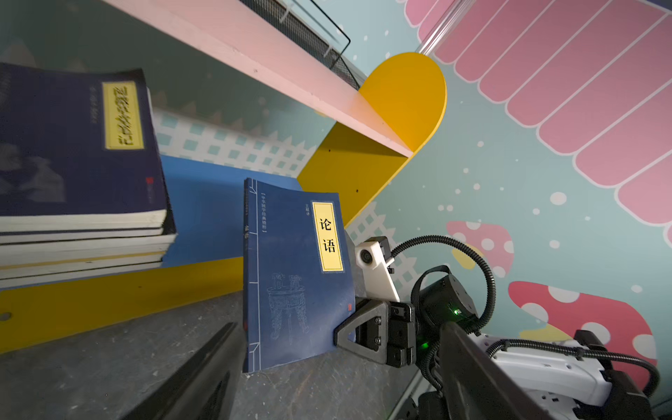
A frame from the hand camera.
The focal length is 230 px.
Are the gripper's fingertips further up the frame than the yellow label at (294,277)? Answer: No
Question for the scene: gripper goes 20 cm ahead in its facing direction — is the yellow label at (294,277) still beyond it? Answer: No
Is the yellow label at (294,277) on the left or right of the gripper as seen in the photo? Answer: Left
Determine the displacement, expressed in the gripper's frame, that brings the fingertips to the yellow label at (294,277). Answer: 4.7 cm left, 9.1 cm down, 13.0 cm forward
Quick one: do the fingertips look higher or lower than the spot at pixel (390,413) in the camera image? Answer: Higher
